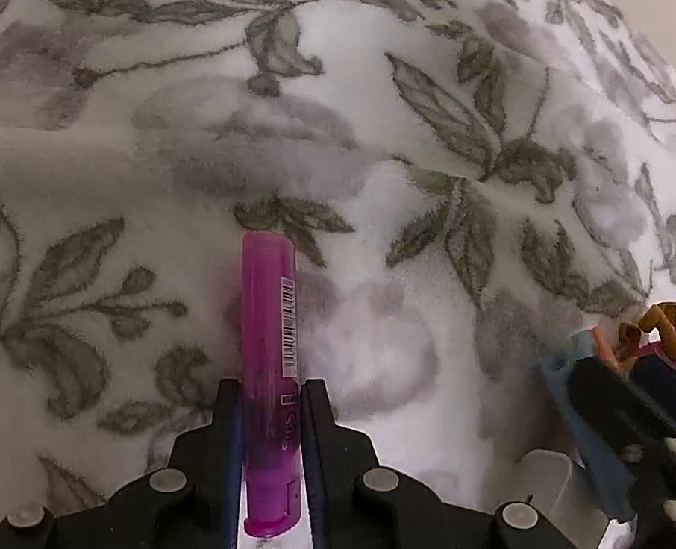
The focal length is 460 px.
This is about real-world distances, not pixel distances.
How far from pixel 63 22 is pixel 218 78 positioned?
6.5 cm

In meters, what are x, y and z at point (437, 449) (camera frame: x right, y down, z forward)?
(0.035, 0.058, 0.143)

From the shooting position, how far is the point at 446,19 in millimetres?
181

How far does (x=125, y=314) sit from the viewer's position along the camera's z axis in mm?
118

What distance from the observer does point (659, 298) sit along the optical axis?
19.9cm

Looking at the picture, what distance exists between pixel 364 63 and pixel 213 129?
65 mm

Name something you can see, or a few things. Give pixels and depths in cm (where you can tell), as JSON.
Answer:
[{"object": "block", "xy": [559, 368]}, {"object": "magenta tube", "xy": [268, 316], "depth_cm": 11.4}, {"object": "floral cloth", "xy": [119, 63], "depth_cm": 13.0}]

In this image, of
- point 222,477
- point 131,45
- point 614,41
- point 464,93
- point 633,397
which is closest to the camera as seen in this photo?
point 222,477

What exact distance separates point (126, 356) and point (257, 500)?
5.3 cm

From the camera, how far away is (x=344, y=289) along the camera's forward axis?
141 millimetres

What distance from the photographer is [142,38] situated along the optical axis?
13.4 cm

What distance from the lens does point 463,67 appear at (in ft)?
0.574

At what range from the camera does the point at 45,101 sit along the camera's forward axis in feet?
0.390

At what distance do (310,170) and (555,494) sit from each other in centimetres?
13.4

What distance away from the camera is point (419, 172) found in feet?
0.506

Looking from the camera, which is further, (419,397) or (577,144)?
(577,144)

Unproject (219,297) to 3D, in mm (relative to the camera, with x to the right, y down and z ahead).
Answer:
(-34, 7, 129)

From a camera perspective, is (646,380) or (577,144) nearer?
(646,380)
